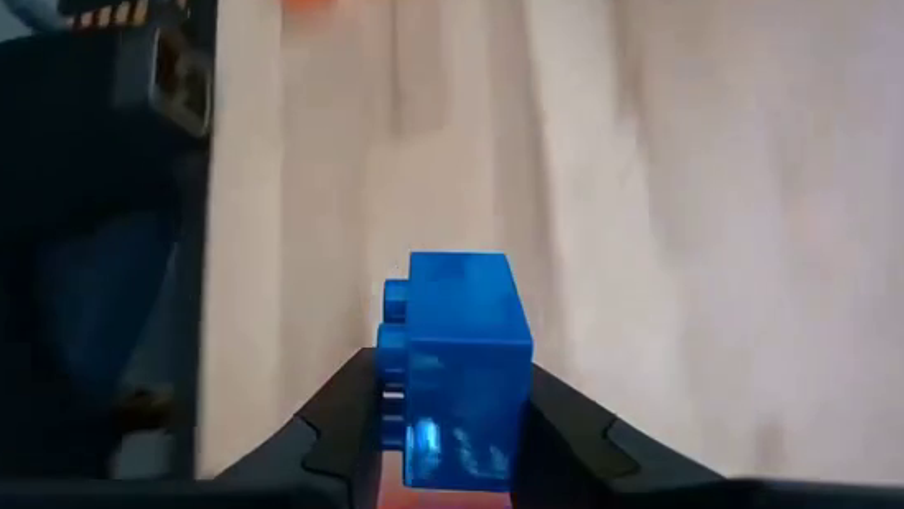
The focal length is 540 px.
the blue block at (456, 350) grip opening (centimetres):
2.4
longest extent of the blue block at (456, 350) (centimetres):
4.3
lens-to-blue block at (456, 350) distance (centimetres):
7.9
